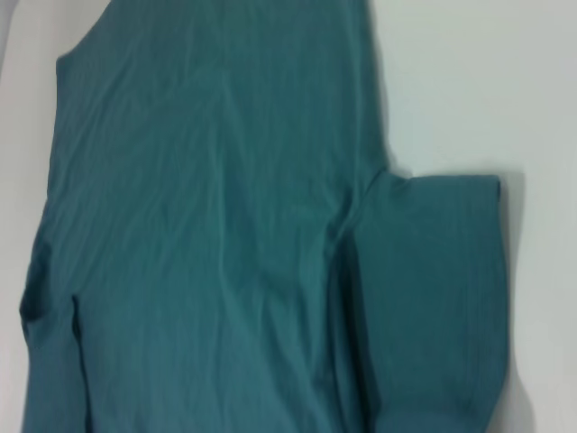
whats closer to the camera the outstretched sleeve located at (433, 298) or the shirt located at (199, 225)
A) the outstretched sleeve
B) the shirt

A

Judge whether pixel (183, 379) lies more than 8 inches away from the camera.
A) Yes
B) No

A

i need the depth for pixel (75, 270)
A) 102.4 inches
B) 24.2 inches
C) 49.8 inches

B

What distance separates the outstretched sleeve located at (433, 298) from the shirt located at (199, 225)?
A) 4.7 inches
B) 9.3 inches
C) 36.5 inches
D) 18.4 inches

B

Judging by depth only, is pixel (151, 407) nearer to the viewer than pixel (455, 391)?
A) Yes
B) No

B

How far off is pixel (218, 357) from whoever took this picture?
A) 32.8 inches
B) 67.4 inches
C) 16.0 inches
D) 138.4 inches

C

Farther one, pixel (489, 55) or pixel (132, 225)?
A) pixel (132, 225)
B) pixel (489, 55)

A

